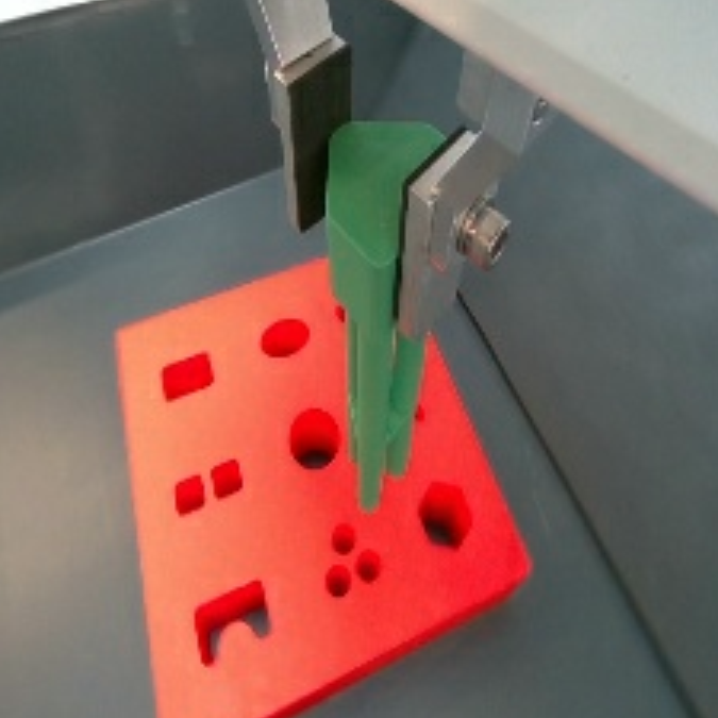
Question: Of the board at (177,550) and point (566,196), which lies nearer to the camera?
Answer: The board at (177,550).

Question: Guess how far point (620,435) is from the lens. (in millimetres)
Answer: Approx. 370 mm.

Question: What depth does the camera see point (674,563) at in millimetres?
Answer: Approx. 342 mm.

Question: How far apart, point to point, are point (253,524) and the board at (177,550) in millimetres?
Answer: Approx. 48 mm.

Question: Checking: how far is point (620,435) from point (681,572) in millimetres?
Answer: Approx. 76 mm.

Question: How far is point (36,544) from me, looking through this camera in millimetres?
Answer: Approx. 349 mm.

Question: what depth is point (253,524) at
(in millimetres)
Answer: Approx. 317 mm.

